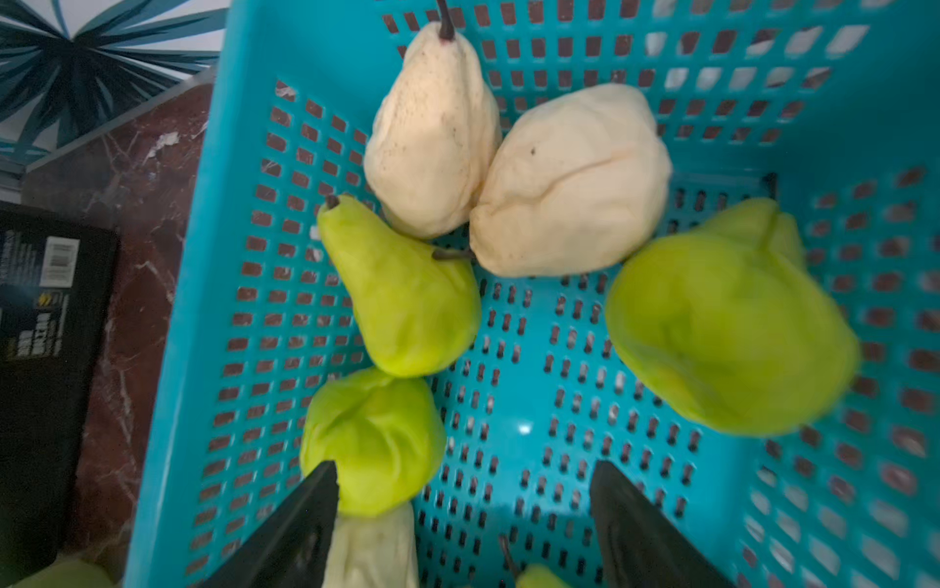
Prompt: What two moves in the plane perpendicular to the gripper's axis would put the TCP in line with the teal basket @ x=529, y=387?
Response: 3.7cm to the right / 4.0cm down

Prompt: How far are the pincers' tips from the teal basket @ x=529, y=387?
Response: 9.7cm

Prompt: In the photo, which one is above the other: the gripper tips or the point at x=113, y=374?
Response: the point at x=113, y=374

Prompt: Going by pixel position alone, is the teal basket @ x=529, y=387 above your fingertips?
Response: yes

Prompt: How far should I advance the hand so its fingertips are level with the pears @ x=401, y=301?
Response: 6.5cm

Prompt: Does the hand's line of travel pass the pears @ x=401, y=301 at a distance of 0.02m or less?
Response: no

